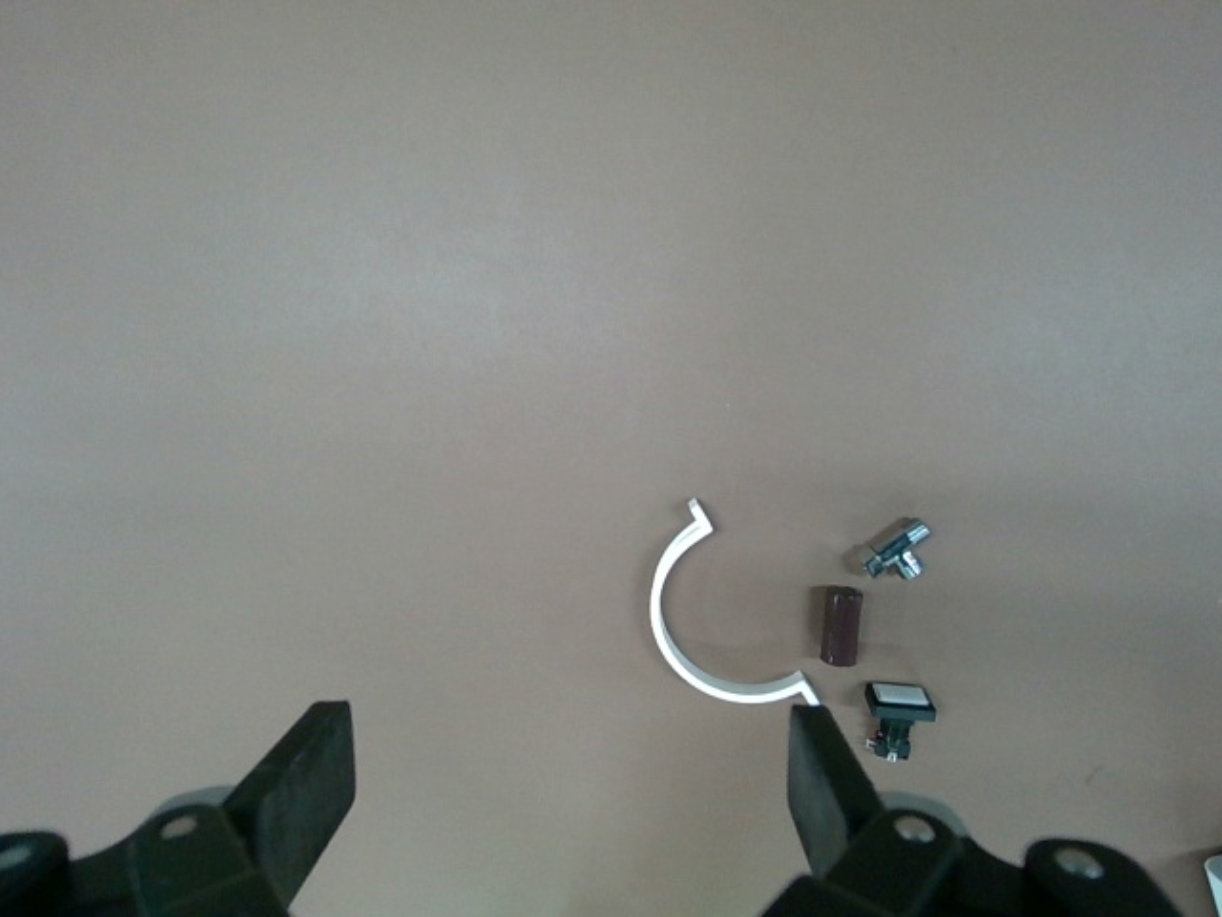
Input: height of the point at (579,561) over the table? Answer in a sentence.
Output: Relative to the table, the height of the point at (579,561) is 0.0 centimetres.
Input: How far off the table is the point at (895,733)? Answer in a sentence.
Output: Measured up from the table, the point at (895,733) is at 1.8 centimetres.
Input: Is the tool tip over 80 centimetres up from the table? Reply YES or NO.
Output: NO
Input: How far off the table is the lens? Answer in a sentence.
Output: The camera is 62.1 centimetres above the table.
